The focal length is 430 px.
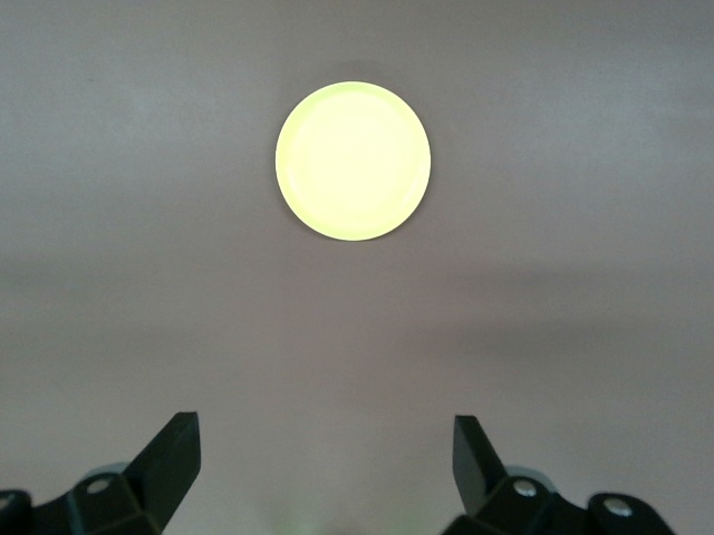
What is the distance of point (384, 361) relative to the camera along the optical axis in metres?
0.580

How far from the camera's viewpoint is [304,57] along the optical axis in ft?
1.650

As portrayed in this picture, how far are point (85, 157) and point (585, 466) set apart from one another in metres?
0.787

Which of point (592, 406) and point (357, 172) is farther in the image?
point (592, 406)

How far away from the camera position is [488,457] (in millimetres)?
119

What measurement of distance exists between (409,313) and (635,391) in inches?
13.27

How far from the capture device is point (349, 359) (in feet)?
1.899

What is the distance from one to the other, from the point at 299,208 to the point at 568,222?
33.9 centimetres

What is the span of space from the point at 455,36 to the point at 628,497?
0.520m

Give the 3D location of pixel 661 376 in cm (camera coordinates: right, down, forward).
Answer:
(41.5, 14.8, 59.0)

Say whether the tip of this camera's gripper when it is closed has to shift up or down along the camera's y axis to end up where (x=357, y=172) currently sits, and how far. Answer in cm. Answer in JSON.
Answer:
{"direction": "up", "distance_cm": 17.8}

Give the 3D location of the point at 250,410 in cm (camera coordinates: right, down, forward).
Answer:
(-15.0, 19.5, 59.2)

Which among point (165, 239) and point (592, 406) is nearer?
point (165, 239)

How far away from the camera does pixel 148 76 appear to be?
50.3cm

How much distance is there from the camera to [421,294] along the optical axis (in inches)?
22.14

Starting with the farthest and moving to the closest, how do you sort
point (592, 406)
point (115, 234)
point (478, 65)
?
1. point (592, 406)
2. point (115, 234)
3. point (478, 65)

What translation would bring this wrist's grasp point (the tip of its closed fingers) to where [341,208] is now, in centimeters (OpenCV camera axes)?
(-1.1, -13.4, 36.8)

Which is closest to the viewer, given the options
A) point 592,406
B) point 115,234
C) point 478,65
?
point 478,65

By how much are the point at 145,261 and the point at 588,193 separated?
0.567 meters

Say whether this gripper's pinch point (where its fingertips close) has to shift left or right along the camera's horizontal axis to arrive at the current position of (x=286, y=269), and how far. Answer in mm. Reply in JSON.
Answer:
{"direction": "left", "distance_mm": 83}

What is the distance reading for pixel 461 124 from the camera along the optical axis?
20.50 inches

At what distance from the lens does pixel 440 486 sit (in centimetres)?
62.0

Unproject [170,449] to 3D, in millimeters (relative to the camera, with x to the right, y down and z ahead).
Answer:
(-56, 53, 126)

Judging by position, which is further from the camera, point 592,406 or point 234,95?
point 592,406

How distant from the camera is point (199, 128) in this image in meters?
0.516

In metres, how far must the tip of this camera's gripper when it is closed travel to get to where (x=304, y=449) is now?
0.487

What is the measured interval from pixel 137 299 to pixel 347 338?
0.910 feet
